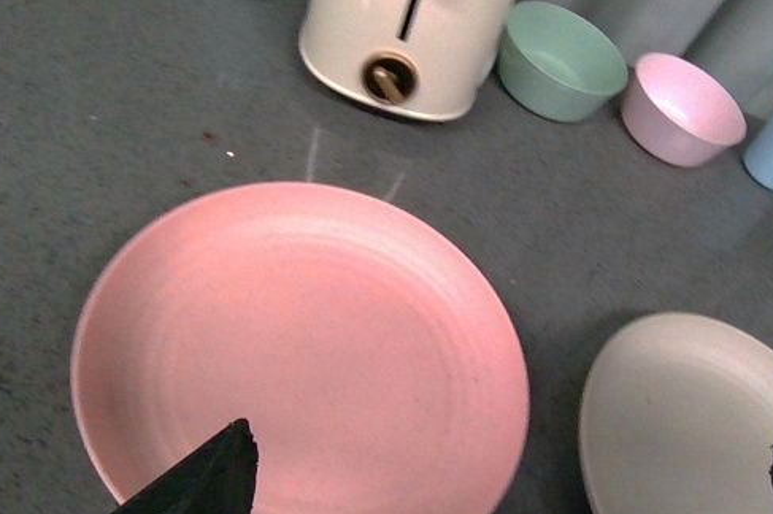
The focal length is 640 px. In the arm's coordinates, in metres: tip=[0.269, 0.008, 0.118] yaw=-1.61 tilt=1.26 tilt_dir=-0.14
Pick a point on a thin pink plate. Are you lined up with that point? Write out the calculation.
Thin pink plate: pixel (303, 310)
Spot straight below the gripper: below the image
Offset right in the image ≈ -0.032 m
Offset up in the image ≈ 0.188 m
Image right, in the arm's axes = (cos(yaw), sin(yaw)) = (cos(-1.61), sin(-1.61)) = (-0.039, -0.999)
Image up, in the arm's axes = (-sin(yaw), cos(yaw)) = (0.999, -0.039)
Move = offset right × image right + offset up × image up = -0.032 × (-0.039, -0.999) + 0.188 × (0.999, -0.039) = (0.189, 0.025) m
New position = tip + move = (0.269, 0.008) + (0.189, 0.025) = (0.458, 0.033) m
Length of the move = √(0.189² + 0.025²) = 0.191 m
Lined up (within 0.02 m)? 0.191 ≥ 0.02, so no
